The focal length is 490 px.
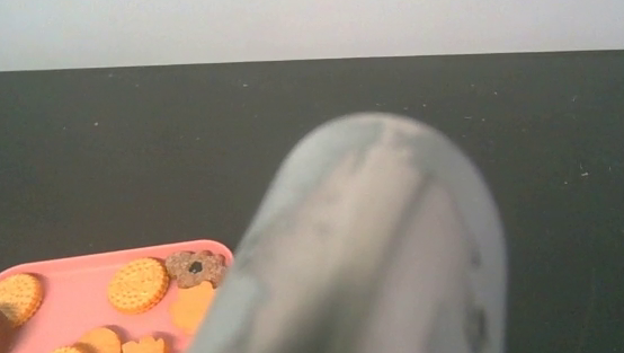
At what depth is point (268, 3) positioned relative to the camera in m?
0.563

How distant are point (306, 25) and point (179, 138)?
19.7cm

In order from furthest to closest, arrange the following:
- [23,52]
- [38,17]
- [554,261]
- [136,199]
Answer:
[23,52] → [38,17] → [136,199] → [554,261]

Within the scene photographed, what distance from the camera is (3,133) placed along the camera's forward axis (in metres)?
0.587

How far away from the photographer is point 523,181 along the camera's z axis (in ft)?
1.310

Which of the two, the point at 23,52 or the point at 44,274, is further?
the point at 23,52

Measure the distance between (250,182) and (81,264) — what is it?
158 millimetres

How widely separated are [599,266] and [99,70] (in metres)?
0.610

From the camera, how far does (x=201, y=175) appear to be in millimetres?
474

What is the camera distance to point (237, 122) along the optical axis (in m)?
0.523

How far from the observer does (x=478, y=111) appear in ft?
1.539

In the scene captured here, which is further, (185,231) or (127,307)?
(185,231)

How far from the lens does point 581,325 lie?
0.308 m

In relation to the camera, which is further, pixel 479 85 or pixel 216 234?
pixel 479 85

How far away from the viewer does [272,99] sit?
0.541 meters

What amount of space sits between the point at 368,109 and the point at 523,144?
154 mm

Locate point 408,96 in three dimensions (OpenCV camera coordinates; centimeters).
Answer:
(10.0, -8.3, 50.5)

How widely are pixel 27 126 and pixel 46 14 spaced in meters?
0.152

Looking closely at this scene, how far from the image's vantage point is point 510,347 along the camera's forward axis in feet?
1.006

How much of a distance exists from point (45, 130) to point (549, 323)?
554 mm

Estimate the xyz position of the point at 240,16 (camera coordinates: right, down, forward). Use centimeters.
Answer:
(-8.3, -18.7, 58.2)

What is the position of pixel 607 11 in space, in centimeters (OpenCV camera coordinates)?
(30.8, -17.1, 49.4)

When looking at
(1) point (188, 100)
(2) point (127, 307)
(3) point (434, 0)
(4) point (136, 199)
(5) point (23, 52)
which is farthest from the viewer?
(5) point (23, 52)
